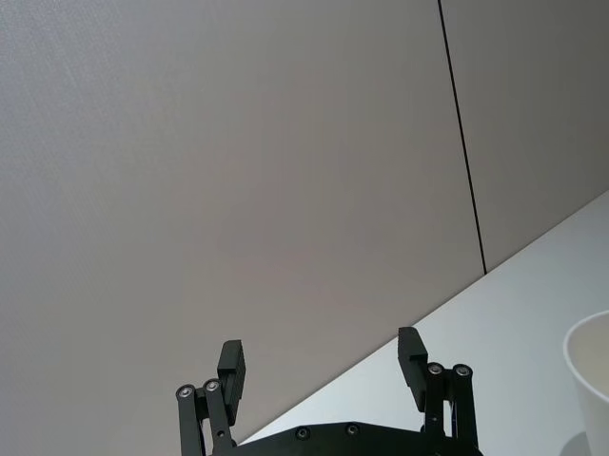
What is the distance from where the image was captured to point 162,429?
0.348 meters

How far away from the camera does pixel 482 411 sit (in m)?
0.330

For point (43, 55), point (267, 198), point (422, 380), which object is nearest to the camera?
point (422, 380)

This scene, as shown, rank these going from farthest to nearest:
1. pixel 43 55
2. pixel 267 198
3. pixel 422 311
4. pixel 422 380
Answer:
pixel 422 311, pixel 267 198, pixel 43 55, pixel 422 380

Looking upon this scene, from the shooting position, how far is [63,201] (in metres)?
0.284

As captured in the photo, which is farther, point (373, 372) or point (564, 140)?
point (564, 140)

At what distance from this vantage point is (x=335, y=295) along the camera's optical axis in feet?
1.383

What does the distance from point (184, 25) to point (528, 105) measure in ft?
1.599

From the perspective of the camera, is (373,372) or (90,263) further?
(373,372)

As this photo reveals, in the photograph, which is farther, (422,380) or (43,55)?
(43,55)

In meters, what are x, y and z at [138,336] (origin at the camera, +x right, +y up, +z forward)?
(-0.145, -0.094, 0.327)

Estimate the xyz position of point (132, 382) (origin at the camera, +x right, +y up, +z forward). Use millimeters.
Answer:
(-151, -136, 329)

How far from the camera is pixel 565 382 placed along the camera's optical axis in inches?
13.44

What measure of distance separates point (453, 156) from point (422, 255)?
0.134 metres

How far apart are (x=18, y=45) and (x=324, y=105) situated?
0.828 feet

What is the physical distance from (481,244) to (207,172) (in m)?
0.402

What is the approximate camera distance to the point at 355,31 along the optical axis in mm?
385

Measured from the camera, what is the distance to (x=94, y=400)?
315mm

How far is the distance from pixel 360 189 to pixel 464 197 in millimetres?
176

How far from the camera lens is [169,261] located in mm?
331

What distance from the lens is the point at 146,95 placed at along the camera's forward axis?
0.991 ft

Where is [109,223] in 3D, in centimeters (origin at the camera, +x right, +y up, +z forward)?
(-15.8, 0.5, 30.3)

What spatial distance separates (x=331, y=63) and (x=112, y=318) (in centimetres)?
31.6
